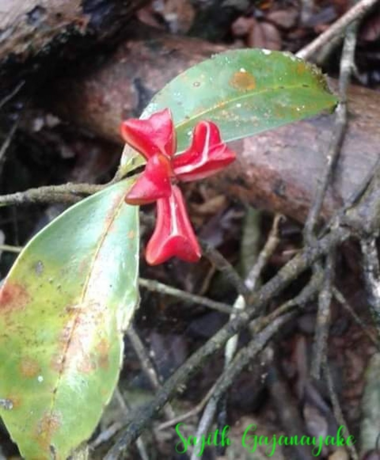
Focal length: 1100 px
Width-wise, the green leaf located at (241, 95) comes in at 1.3 inches.
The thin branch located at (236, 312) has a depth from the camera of 18.5 inches.
